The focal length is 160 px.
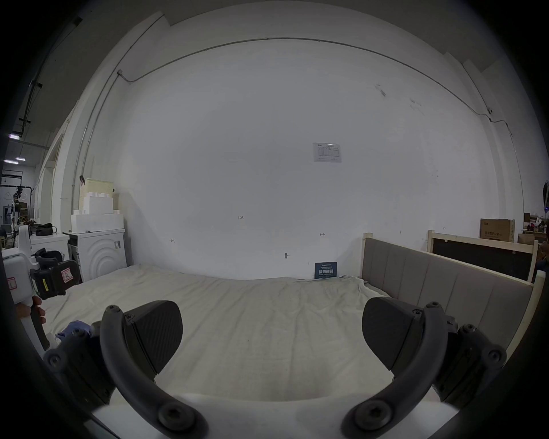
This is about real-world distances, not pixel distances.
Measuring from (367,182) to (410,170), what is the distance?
0.54 meters

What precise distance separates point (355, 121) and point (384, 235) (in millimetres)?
1013

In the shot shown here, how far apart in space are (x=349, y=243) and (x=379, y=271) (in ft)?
1.28

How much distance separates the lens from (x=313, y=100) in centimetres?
115.8

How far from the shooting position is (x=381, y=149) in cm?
113.7

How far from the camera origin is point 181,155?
122.9cm

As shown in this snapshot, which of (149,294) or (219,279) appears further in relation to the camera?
(219,279)

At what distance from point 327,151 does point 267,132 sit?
19.96 inches

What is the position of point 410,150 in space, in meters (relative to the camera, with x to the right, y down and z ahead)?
(1.304, -0.670, 1.111)

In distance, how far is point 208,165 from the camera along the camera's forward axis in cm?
121.8

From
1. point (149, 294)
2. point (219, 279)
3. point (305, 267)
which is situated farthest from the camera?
point (305, 267)

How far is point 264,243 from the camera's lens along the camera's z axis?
1205 millimetres

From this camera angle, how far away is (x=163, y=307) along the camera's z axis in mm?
64

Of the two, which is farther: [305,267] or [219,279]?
[305,267]

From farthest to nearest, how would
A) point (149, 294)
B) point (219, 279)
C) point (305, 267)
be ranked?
point (305, 267) > point (219, 279) > point (149, 294)

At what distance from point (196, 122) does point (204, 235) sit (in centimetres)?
103.7

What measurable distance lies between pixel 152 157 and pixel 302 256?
1681mm

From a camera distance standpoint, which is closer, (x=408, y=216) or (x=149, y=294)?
(x=149, y=294)

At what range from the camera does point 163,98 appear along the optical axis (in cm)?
123.8

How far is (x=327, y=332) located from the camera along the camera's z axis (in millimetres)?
521

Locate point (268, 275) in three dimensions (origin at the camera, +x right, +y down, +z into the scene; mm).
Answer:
(-47, 431, 1204)

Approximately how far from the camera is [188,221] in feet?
4.05

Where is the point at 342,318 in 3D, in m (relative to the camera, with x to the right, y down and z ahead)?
(0.304, 0.439, 0.598)
